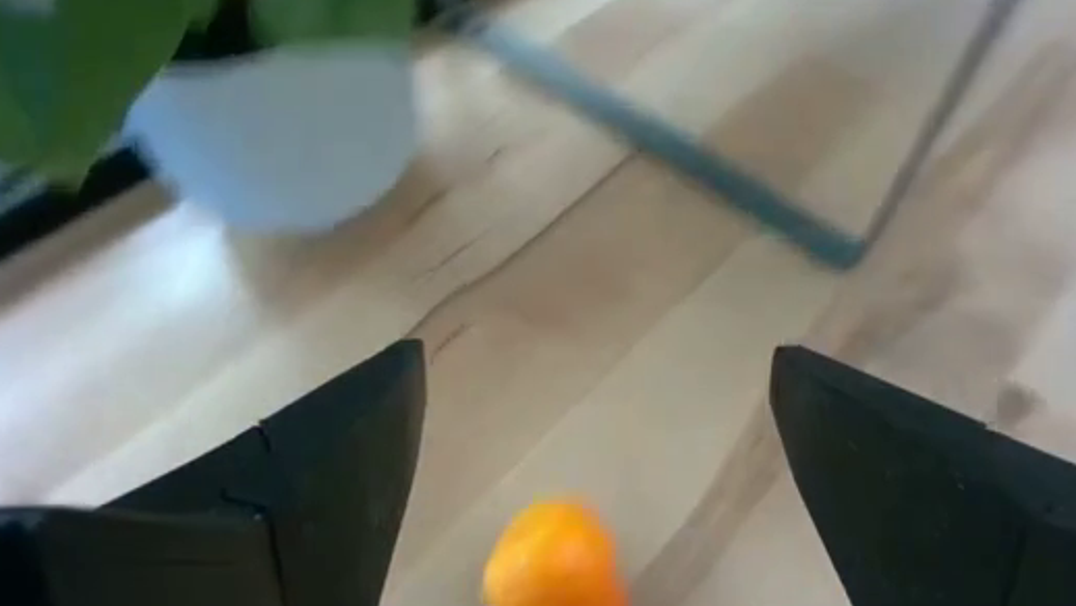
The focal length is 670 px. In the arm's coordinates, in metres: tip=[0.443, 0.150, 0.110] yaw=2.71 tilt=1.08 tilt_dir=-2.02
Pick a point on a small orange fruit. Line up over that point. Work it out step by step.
Small orange fruit: at (548, 577)
Spot straight below the gripper: (576, 523)
Offset right in the image: about -0.006 m
Offset up in the image: about -0.013 m
Image right, in the arm's axes = (cos(yaw), sin(yaw)) = (cos(2.71), sin(2.71)) = (-0.908, 0.418)
Image up, in the arm's axes = (-sin(yaw), cos(yaw)) = (-0.418, -0.908)
Move = offset right * image right + offset up * image up = -0.006 * (-0.908, 0.418) + (-0.013) * (-0.418, -0.908) = (0.011, 0.009) m
Target = tip + move = (0.443, 0.150) + (0.011, 0.009) = (0.454, 0.159) m
Length of the move = sqrt(0.011^2 + 0.009^2) = 0.014 m
Already lined up (within 0.02 m)? 0.014 < 0.02, so yes
